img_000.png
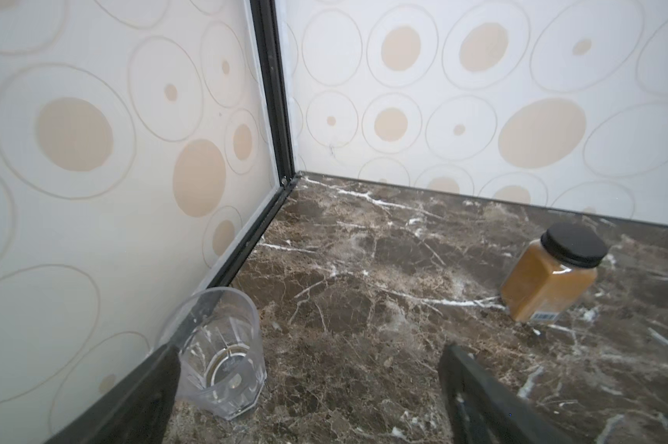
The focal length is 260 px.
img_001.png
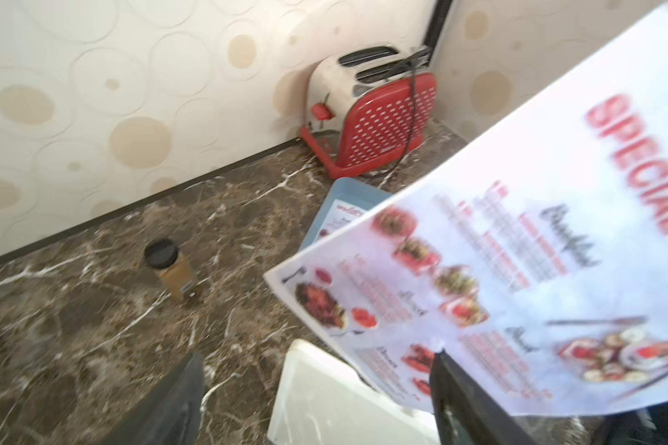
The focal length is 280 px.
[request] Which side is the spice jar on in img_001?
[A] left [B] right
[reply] [A]
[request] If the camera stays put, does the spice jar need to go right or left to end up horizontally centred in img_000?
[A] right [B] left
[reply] [B]
